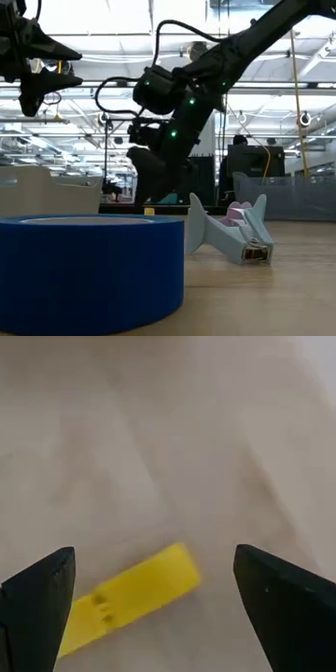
(1) Please tell me the depth of pixel (209, 510) as seen from the camera.
(a) 7 centimeters
(b) 14 centimeters
(c) 1 centimeter
(d) 3 centimeters
Solution: b
(2) Depth-wise, which is further back, the small yellow stapler near (127, 595) or pixel (214, 424)?
(a) the small yellow stapler near (127, 595)
(b) pixel (214, 424)
Solution: b
(3) What's the z-distance of pixel (118, 570) from the camera?
(a) 13 centimeters
(b) 19 centimeters
Solution: a
